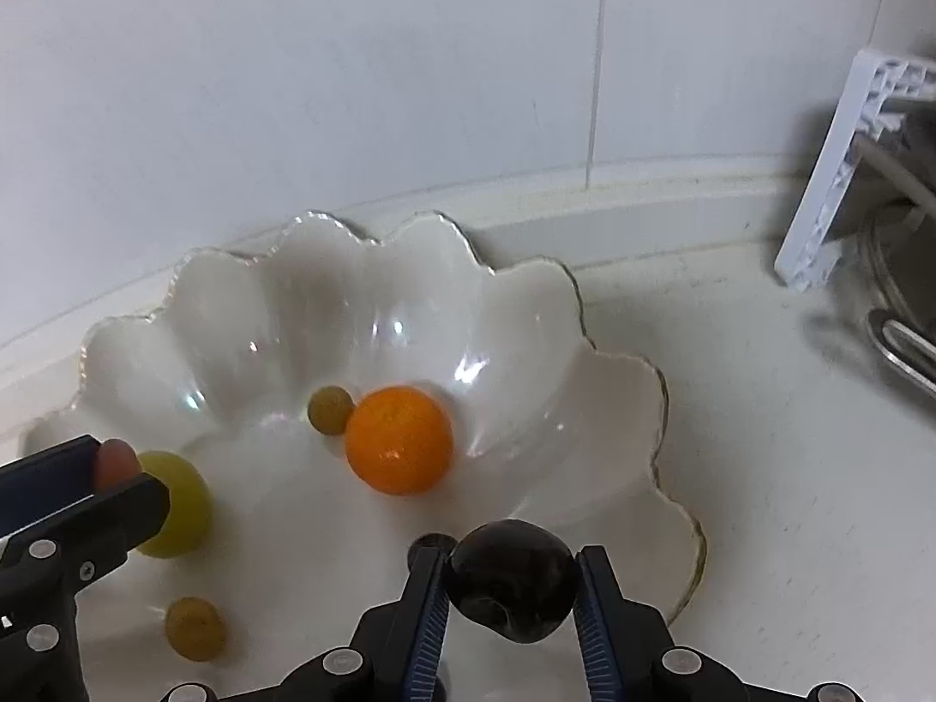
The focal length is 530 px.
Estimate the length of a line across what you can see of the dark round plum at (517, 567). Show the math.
True span: about 2.5 cm
Edges: (487, 627), (539, 527)
Span in the image = sqrt((539 - 487)^2 + (627 - 527)^2) = 113 px
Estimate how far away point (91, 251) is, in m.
0.201
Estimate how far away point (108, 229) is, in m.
0.196
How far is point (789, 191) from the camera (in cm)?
28.9
